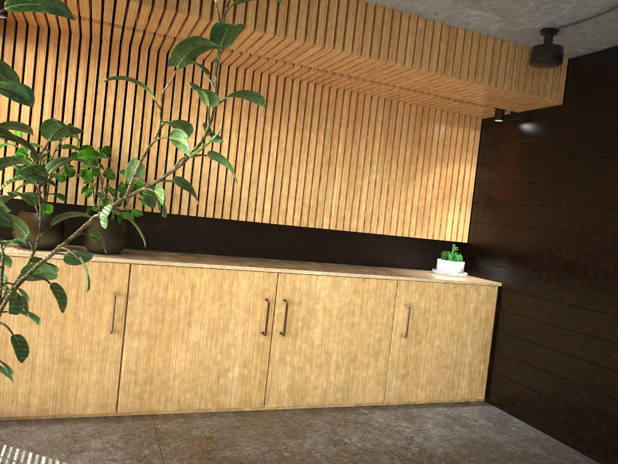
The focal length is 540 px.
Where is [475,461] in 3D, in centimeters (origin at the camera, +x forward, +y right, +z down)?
(417, 129, 179)

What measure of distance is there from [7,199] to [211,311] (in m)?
1.85

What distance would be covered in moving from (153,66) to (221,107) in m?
0.68

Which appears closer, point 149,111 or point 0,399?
point 0,399

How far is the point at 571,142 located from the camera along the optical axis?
494 cm

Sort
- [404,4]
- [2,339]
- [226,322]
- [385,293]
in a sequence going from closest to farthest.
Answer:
[2,339]
[404,4]
[226,322]
[385,293]

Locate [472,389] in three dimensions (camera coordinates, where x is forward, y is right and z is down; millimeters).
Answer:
(5582, 1703, 1640)

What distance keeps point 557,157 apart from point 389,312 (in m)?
2.16

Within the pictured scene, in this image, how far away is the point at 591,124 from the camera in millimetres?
4750

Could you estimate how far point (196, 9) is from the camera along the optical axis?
3752 millimetres

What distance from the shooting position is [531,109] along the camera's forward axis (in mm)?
5401

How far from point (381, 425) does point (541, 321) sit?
1828 millimetres

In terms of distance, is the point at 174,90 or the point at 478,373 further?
the point at 478,373

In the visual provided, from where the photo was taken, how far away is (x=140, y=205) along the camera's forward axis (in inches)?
189

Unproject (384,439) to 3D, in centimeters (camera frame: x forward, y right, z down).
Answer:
(441, 62, 171)

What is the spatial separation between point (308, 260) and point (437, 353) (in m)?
1.61

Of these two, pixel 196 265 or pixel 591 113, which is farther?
pixel 591 113

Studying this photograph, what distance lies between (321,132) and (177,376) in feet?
8.83

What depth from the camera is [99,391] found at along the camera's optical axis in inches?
166

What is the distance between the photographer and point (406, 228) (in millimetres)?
5845

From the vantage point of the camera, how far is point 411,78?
15.6 ft

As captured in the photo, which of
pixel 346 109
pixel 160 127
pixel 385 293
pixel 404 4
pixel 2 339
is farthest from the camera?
pixel 346 109

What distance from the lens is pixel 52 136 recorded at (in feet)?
8.64
